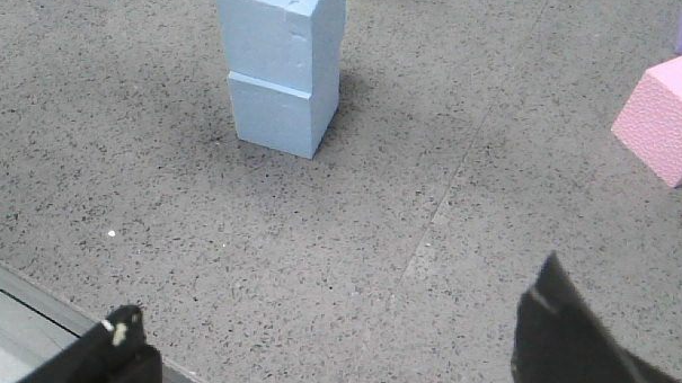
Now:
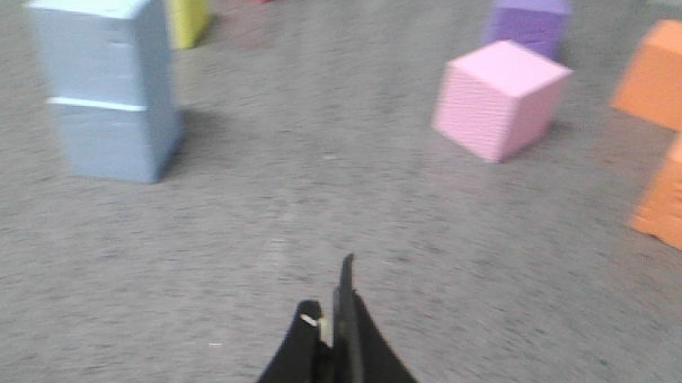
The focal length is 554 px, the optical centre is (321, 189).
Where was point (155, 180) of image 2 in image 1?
[312, 157]
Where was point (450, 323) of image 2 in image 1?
hidden
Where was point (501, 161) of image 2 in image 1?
[677, 185]
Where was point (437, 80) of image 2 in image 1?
[619, 68]
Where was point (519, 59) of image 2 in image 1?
out of view
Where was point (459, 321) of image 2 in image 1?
hidden
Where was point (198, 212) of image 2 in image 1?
[353, 198]
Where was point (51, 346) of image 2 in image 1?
[222, 318]
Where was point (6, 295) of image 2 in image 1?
[184, 259]
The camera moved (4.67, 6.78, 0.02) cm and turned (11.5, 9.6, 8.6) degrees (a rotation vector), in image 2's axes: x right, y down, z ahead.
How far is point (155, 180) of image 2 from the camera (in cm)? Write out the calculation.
In image 1: (312, 157)
Lens distortion: small
Without the rotation = (312, 157) rotated by (-11.5, -9.6, -8.6) degrees = (221, 278)
Parallax in y = 278 - 180 = 98 px
Pixels from centre = 278 - 189 = 89 px
Depth = (focal length * move down - pixels from centre * move ahead) / parallax = (554 * 6.78 - 89 * 0.02) / 98 = (3756.12 - 1.78) / 98 = 3754.34 / 98 = 38.3 cm
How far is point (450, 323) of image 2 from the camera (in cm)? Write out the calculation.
In image 1: hidden, so can't triangulate
Depth by eye: about 31.0 cm
